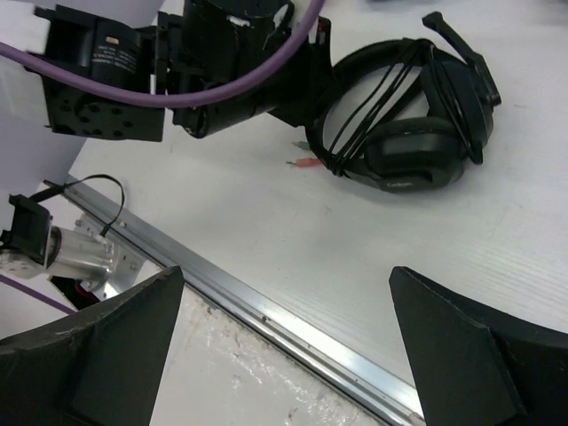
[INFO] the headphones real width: 166mm
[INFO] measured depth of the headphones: 286mm
